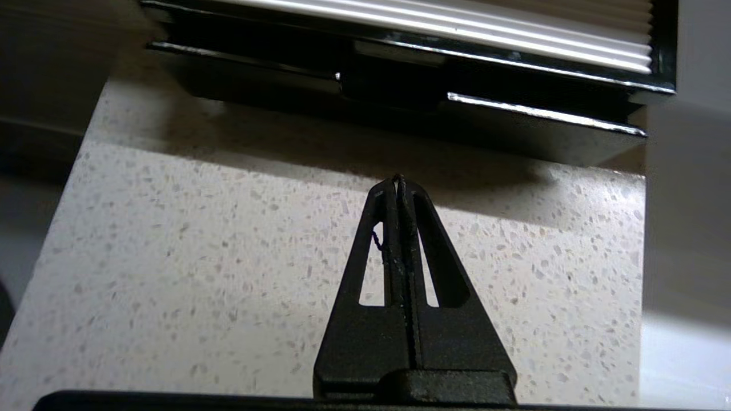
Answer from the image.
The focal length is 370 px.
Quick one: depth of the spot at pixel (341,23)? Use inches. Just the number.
5.8
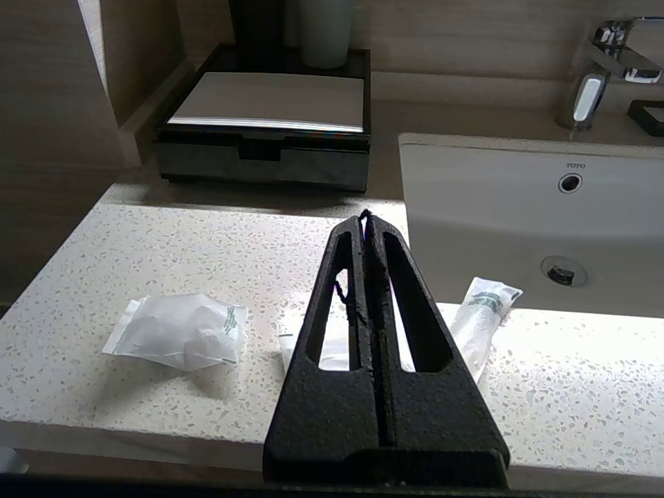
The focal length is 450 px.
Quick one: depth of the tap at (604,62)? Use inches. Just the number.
21.4
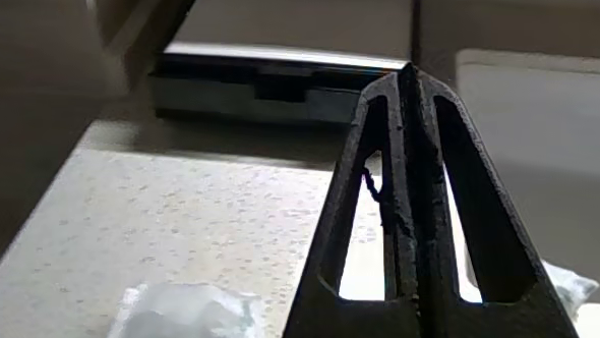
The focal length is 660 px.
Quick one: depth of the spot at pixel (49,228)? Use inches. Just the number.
20.2
